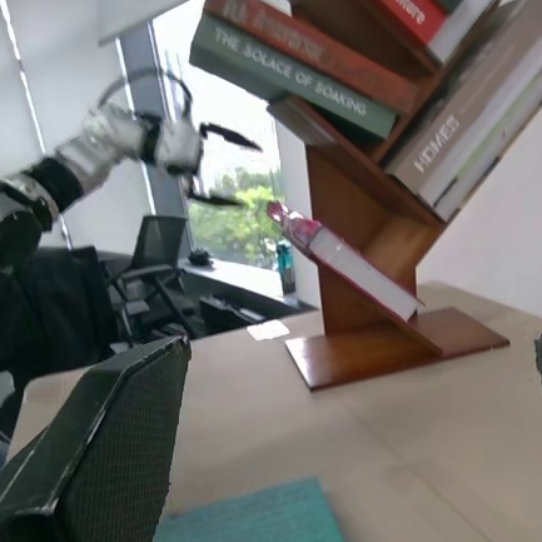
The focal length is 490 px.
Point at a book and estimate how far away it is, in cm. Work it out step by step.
Position in the image: (228, 53)
Opposite edges: (194, 36), (389, 133)
Apparent span = sqrt((389 - 194)**2 + (133 - 36)**2) = 218 px
Real span ~ 22.6 cm
Depth = focal length * real span / apparent span = 490 * 22.6 / 218 = 50.8 cm
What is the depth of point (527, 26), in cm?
53.8
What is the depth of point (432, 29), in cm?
51.7
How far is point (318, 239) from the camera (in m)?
0.492
